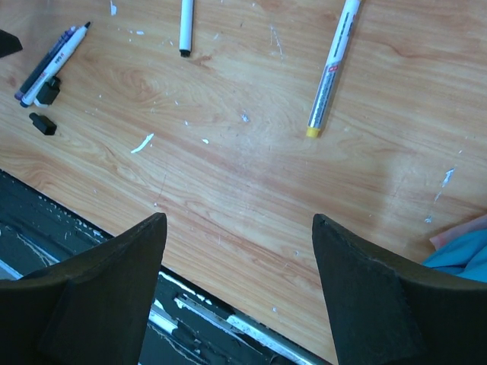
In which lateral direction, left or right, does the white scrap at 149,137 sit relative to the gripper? left
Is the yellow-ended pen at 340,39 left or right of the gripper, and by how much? 3.0 inches right
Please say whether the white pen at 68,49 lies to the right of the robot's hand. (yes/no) no
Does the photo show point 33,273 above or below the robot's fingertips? below
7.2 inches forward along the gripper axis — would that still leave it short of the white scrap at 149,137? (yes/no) no
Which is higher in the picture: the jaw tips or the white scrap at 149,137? the white scrap at 149,137
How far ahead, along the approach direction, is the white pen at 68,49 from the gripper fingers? 8.8 inches
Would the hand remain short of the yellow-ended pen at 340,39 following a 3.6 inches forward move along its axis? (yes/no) yes
